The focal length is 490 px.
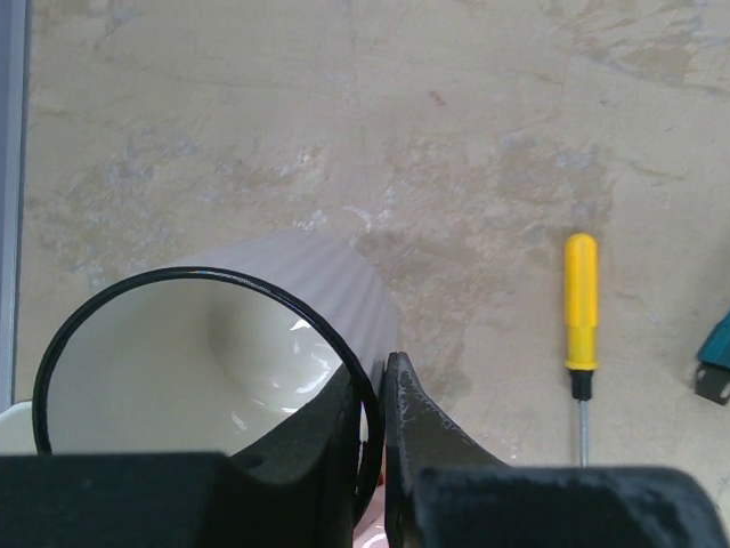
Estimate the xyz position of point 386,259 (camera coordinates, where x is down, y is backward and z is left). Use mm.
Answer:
(-9, -317, -14)

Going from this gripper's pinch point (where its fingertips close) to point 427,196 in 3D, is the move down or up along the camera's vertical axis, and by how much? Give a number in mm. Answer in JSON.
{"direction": "up", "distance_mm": 76}

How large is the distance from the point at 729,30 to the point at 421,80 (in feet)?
0.639

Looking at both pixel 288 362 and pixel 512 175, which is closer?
pixel 288 362

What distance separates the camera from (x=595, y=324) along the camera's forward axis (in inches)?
11.19

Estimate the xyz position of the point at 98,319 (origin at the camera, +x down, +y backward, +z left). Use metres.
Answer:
(0.012, -0.136, 0.071)

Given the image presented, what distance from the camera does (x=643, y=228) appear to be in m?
0.293

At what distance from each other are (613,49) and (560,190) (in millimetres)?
95

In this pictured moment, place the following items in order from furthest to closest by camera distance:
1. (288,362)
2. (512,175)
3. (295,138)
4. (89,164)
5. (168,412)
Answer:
(89,164), (295,138), (512,175), (288,362), (168,412)

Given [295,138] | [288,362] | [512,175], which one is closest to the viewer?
[288,362]

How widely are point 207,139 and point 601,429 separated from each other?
1.043 feet

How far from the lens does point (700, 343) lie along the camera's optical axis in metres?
0.286

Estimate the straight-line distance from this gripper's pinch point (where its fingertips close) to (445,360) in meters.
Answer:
0.171

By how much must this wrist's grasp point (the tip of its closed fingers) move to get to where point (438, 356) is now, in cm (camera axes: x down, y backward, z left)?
(2.7, -16.3, -4.3)

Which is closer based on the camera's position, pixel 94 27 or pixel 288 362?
pixel 288 362

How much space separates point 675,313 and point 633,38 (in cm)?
17.5

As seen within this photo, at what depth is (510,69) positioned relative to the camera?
0.308 m

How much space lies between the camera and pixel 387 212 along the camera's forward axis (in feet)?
1.042

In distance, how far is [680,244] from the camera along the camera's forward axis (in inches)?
11.40

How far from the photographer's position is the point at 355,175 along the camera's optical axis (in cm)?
32.1

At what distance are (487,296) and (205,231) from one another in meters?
0.190

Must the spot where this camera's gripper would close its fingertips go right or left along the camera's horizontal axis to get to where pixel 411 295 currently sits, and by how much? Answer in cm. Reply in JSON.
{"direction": "right", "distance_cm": 2.6}

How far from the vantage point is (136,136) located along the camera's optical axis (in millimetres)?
345

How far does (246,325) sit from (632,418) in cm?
24.5

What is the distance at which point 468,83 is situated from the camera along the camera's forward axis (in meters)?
0.312

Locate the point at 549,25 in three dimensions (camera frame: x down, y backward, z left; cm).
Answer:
(-15.9, -30.4, -11.8)

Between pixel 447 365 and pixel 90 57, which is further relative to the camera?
pixel 90 57
